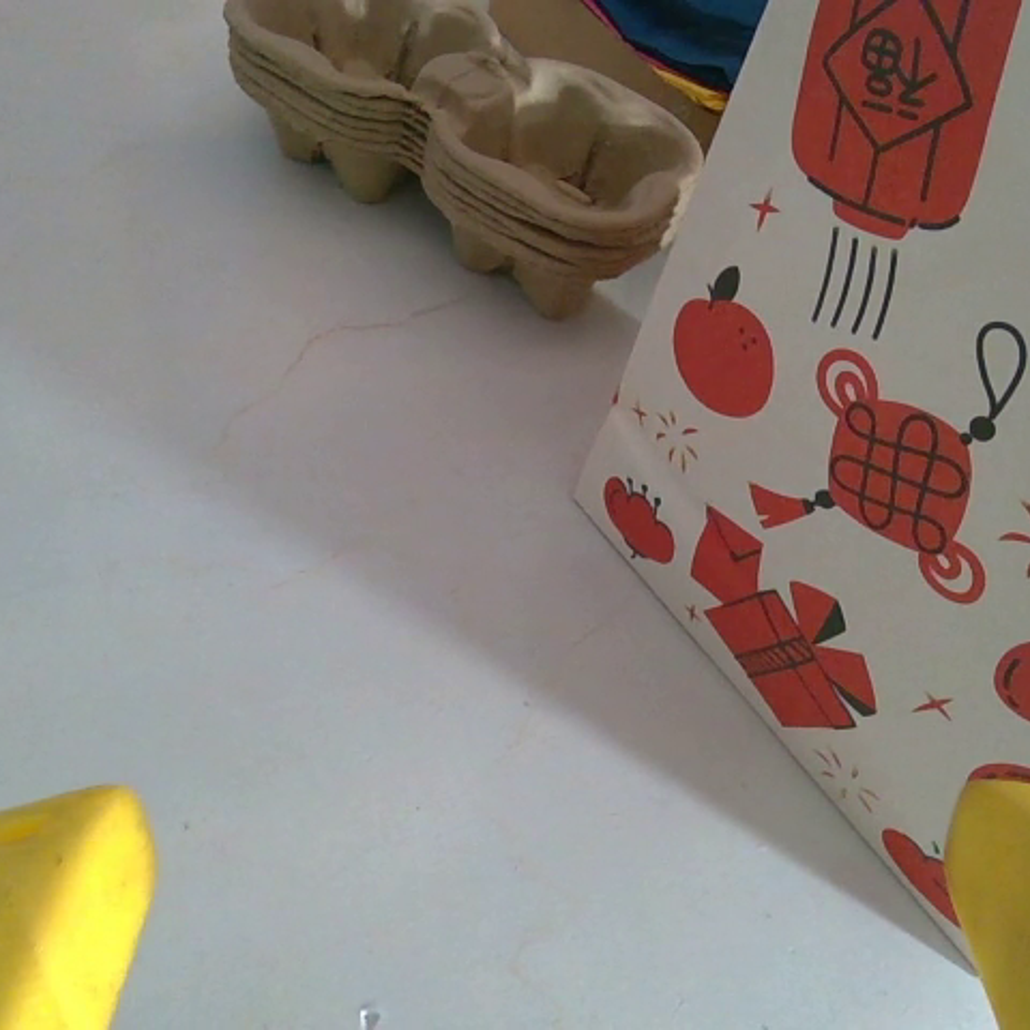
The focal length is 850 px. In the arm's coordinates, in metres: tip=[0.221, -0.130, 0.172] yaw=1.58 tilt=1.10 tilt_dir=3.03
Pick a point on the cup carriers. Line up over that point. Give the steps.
Cup carriers: at (468, 129)
Where the gripper would land: (404, 1002)
Offset right in the image ≈ -0.008 m (measured parallel to the ground, though from here the point appears right of the landing spot)
Offset up in the image ≈ 0.309 m
Image right, in the arm's axes = (cos(yaw), sin(yaw)) = (cos(1.58), sin(1.58)) = (-0.009, 1.000)
Image up, in the arm's axes = (-sin(yaw), cos(yaw)) = (-1.000, -0.009)
Move = offset right * image right + offset up * image up = -0.008 * (-0.009, 1.000) + 0.309 * (-1.000, -0.009) = (-0.309, -0.011) m
Goal = tip + move = (0.221, -0.130) + (-0.309, -0.011) = (-0.088, -0.141) m
Distance to move = sqrt((-0.309)^2 + (-0.011)^2) = 0.309 m
Lined up before moving (within 0.02 m)? 0.309 >= 0.02, so no
